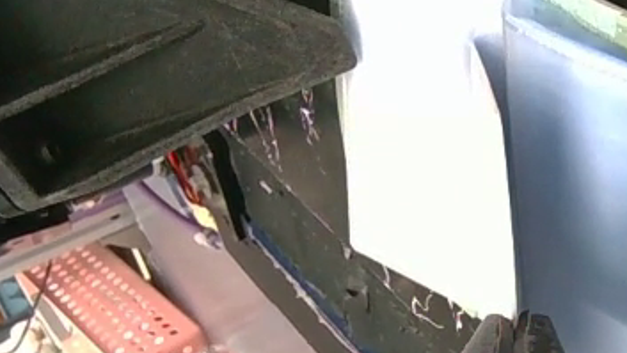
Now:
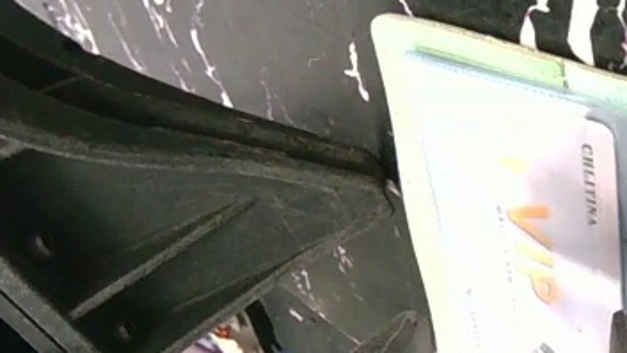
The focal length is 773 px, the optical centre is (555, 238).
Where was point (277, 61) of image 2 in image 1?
out of view
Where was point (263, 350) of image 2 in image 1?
[232, 219]
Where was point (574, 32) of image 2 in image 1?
out of view
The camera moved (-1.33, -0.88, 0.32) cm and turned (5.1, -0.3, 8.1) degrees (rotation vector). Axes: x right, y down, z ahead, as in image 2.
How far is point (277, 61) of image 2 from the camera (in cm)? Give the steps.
In image 1: out of view, so can't triangulate
Depth: about 23.0 cm
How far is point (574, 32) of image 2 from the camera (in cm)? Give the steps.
In image 1: out of view, so can't triangulate
Depth: about 13.9 cm
